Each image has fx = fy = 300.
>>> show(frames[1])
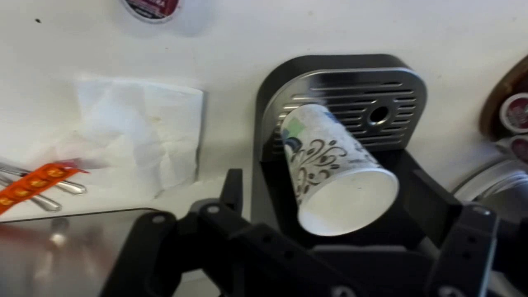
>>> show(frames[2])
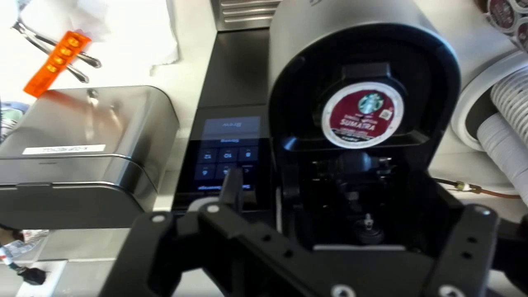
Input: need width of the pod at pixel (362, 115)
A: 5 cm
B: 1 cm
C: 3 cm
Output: A
